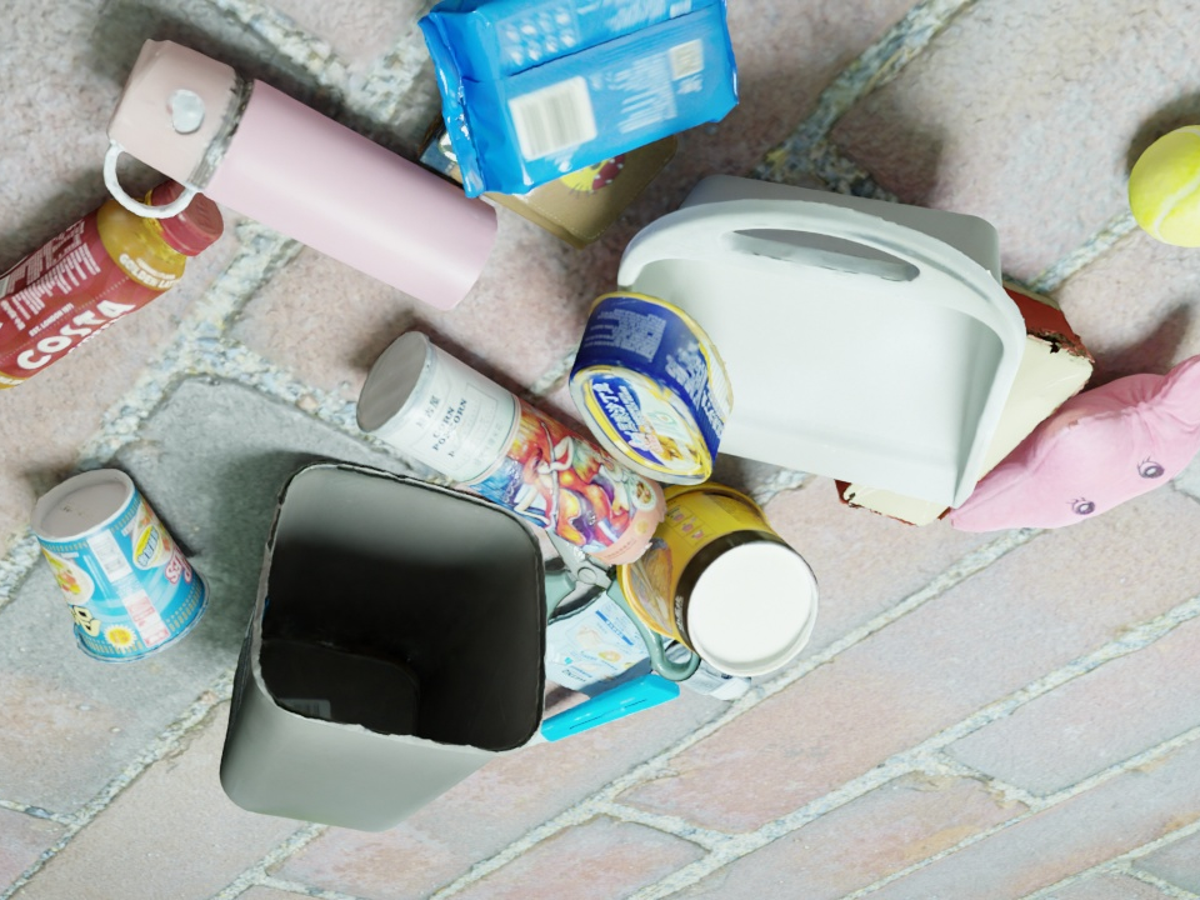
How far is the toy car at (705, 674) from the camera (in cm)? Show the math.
Edge pixels: (664, 645), (749, 689)
Real size parallel to the image plane ≈ 8.1 cm
Size in the image = √((749 - 664)² + (689 - 645)²) = 96 px
Focal length ≈ 1150 px
Depth = focal length · real size / size in the image = 1150 · 8.1 / 96 = 97.0 cm
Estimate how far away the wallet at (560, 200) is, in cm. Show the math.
Edge pixels: (420, 151), (661, 171)
Real size parallel to the image plane ≈ 13.0 cm
Size in the image = √((661 - 420)² + (171 - 151)²) = 242 px
Depth = focal length · real size / size in the image = 1150 · 13.0 / 242 = 61.8 cm
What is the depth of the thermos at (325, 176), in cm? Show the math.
Edge pixels: (116, 109), (492, 250)
Real size parallel to the image plane ≈ 21.0 cm
Size in the image = √((492 - 116)² + (250 - 109)²) = 402 px
Depth = focal length · real size / size in the image = 1150 · 21.0 / 402 = 60.1 cm
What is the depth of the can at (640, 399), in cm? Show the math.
Edge pixels: (651, 296), (651, 478)
Real size parallel to the image plane ≈ 10.3 cm
Size in the image = 478 - 296 = 182 px
Depth = focal length · real size / size in the image = 1150 · 10.3 / 182 = 65.1 cm
